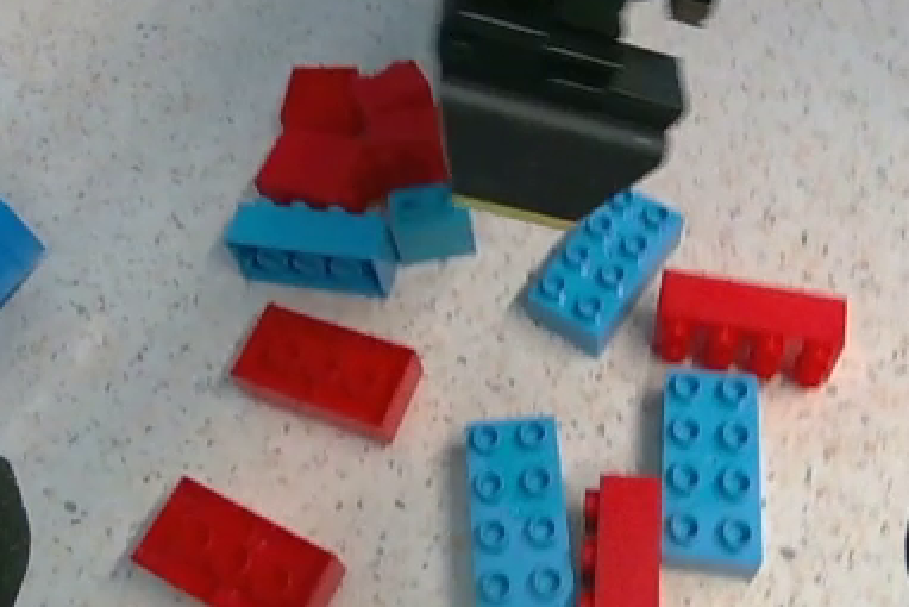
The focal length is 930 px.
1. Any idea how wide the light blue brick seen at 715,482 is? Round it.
approximately 3 cm
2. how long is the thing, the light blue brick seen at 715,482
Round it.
approximately 6 cm
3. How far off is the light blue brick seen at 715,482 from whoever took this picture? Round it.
approximately 30 cm
